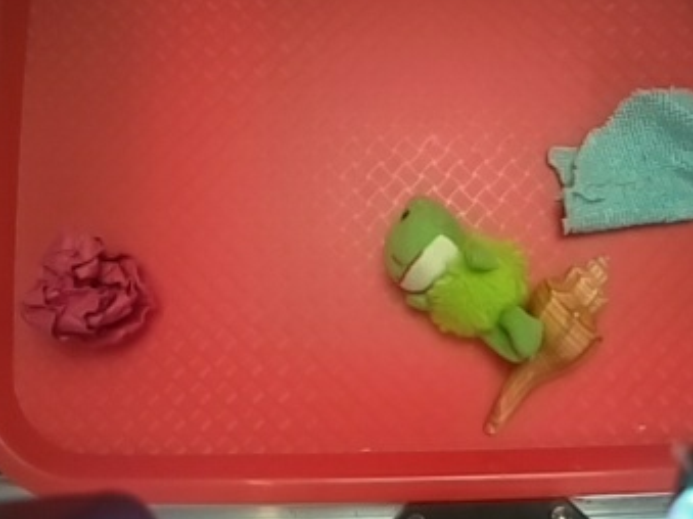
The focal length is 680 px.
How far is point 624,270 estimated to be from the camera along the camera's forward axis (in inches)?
11.41

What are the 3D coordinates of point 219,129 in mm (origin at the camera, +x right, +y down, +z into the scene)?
(-58, -59, 321)

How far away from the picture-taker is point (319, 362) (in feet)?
0.981

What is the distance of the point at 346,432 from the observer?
0.293 metres

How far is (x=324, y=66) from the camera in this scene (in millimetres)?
321

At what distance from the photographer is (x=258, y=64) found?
32.4 centimetres

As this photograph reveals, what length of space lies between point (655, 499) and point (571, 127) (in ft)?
0.562

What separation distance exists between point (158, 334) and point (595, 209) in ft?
0.653

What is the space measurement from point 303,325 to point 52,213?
127 millimetres

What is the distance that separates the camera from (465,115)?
0.310 m

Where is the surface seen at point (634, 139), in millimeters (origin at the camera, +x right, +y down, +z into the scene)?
(125, -53, 284)

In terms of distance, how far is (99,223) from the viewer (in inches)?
12.57

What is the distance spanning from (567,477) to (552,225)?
110mm

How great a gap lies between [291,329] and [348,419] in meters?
0.047

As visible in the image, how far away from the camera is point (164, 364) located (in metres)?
0.306

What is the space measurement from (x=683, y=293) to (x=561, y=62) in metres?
0.121

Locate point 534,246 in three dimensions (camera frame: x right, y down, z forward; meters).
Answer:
(0.083, -0.006, 0.296)

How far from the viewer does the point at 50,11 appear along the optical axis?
33.9cm
